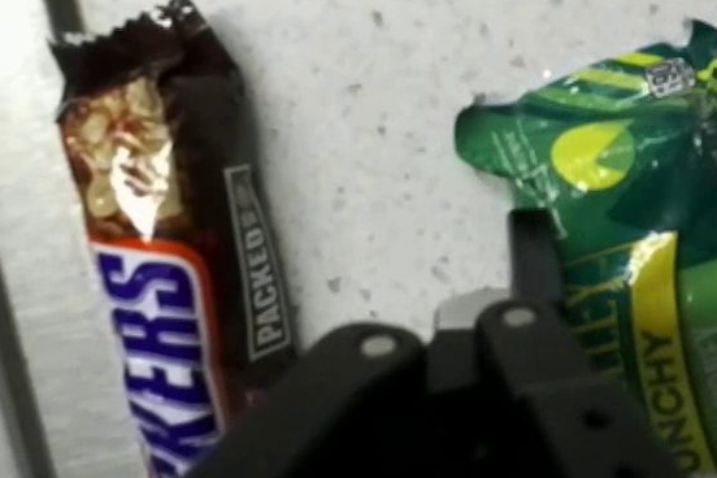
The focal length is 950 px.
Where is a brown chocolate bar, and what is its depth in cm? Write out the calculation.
Location: (155, 117)
Opposite edges: (96, 262), (266, 219)
Apparent span = √((266 − 96)² + (262 − 219)²) = 175 px
Actual span ≈ 3.1 cm
Depth = focal length × actual span ÷ apparent span = 950 × 3.1 ÷ 175 = 16.8 cm
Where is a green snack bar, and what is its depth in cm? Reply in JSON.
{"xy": [611, 143], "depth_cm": 16.5}
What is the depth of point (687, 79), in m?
0.169
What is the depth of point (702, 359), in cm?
16.2
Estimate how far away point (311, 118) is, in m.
0.190
